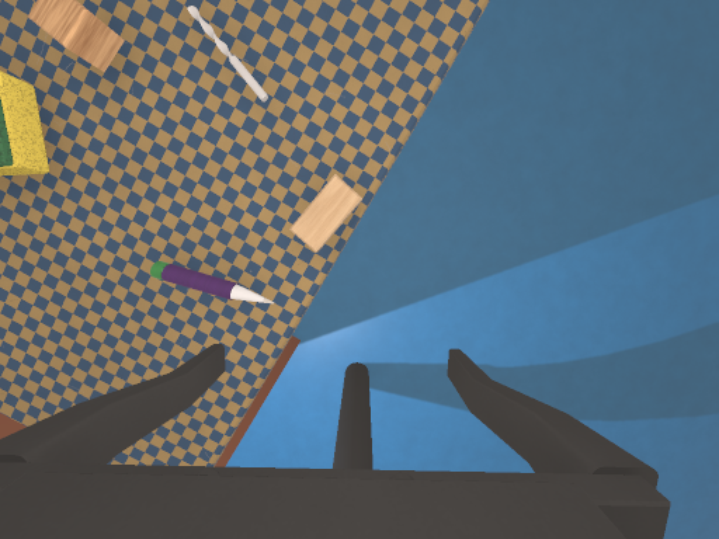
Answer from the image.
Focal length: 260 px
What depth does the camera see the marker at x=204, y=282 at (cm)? 21.2
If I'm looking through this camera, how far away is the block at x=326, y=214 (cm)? 20.4
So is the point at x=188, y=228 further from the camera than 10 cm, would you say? yes
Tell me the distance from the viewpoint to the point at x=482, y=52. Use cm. 83.3
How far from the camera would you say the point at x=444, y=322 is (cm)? 94.5
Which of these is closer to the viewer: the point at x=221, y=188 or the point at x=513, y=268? point at x=221, y=188
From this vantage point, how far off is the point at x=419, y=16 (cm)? 19.9
